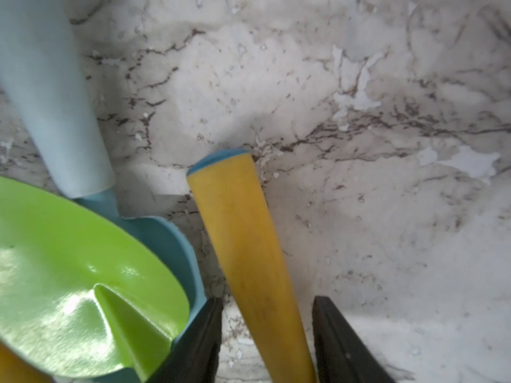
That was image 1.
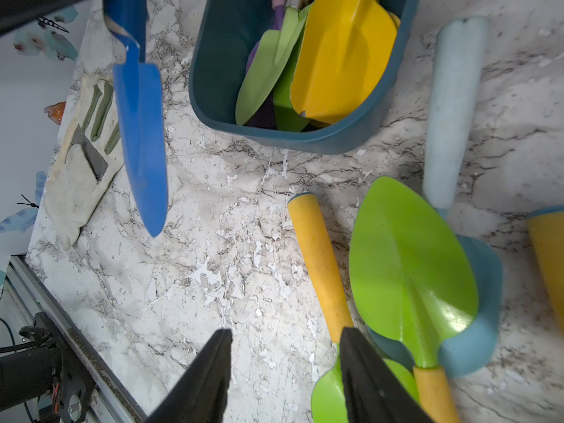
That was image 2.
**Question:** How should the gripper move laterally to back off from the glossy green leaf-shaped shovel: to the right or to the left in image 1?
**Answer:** right

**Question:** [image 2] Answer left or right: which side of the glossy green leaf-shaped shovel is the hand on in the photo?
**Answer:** left

